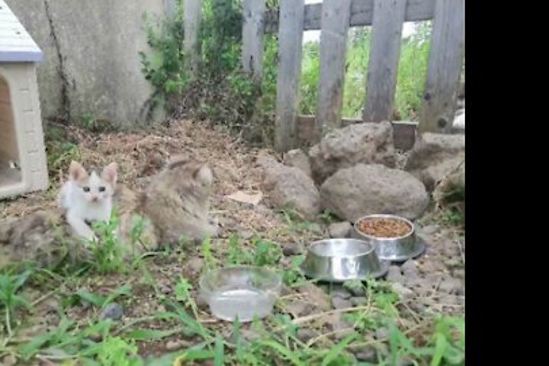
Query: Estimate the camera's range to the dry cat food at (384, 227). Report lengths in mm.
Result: 1783 millimetres
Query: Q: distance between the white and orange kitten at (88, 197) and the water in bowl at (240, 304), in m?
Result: 0.472 metres
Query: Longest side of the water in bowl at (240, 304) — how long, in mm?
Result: 124 millimetres
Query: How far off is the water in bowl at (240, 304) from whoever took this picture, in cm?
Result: 140.7 centimetres
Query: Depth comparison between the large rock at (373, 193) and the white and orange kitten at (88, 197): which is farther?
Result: the large rock
